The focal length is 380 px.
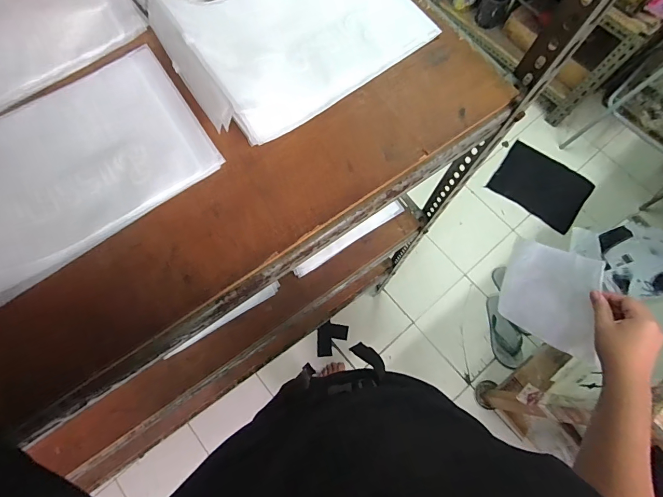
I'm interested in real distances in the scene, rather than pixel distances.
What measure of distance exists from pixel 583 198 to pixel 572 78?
53.7cm

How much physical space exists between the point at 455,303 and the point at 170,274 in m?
1.430

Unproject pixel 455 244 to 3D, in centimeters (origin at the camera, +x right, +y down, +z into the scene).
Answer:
(53.4, -1.7, 167.6)

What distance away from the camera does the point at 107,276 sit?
1.143ft

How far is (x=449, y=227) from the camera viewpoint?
1.689m

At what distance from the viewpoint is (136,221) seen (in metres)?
0.368

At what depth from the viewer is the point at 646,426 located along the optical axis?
0.496 m

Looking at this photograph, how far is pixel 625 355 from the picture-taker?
532 millimetres

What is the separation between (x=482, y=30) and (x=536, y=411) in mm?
1674

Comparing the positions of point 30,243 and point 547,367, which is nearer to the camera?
point 30,243

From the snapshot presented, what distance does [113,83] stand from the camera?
0.408 metres

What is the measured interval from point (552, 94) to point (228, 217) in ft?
6.011

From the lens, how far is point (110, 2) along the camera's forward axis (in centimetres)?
43.7

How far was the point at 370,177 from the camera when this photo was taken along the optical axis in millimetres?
386

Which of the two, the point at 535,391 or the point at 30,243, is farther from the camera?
the point at 535,391

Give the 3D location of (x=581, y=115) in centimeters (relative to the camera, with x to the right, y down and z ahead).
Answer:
(112.0, -59.7, 173.7)

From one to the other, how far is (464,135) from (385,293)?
1241 millimetres

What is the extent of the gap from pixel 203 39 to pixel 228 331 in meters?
0.514

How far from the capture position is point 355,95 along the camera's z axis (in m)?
0.413

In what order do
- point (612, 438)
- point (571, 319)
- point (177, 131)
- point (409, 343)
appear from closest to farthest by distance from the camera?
point (177, 131) < point (612, 438) < point (571, 319) < point (409, 343)

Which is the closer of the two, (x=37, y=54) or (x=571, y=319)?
(x=37, y=54)

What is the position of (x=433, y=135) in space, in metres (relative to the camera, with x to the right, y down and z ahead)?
(0.107, -0.119, 0.403)

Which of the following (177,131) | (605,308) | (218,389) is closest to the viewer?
(177,131)
